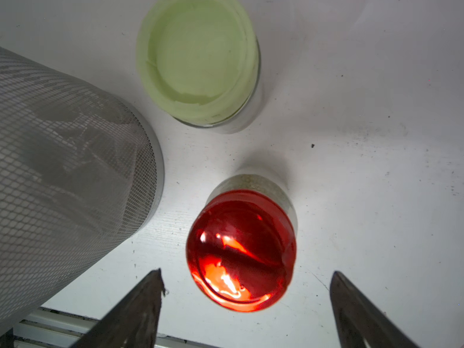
How do I reposition the tool tip sideways and up or down so it's aimed at the red jar at (241, 251) in centimeters? Digits only. Use signs: + is right and up.
(-0.2, +0.6)
Along the line the hand is pointing, how far ahead of the fingertips does the red jar at (241, 251) lie in centimeters? Digits only.
1.2
